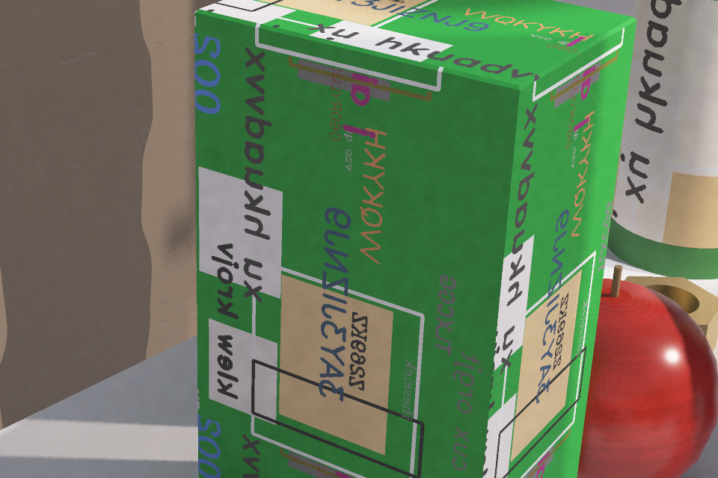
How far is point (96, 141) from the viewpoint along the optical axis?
875mm

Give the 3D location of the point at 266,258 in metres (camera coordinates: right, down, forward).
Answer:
(-0.024, 0.005, 0.364)

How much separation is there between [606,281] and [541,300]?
10.8cm

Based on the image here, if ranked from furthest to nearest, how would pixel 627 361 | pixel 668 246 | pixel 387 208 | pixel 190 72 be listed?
1. pixel 190 72
2. pixel 668 246
3. pixel 627 361
4. pixel 387 208

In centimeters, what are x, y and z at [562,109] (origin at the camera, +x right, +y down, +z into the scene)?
(4.7, -3.0, 33.1)

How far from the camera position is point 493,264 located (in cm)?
32.7

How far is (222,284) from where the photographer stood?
376mm

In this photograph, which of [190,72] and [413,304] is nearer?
[413,304]

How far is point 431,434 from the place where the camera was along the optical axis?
13.99 inches

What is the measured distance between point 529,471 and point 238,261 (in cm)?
9.6

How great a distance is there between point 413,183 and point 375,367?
0.174 feet

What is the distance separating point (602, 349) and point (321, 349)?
0.103m

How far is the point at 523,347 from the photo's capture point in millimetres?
352

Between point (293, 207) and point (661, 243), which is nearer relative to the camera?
point (293, 207)

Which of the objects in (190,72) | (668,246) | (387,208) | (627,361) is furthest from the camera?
(190,72)

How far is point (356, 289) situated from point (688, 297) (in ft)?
0.786

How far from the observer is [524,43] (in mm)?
334

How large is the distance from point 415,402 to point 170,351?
20.0cm

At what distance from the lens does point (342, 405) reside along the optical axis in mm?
368

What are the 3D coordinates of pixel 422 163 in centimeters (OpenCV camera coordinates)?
(1.5, -1.7, 32.8)

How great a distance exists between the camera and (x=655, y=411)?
0.424 metres

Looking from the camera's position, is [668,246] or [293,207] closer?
[293,207]

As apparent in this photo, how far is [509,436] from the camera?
0.360m
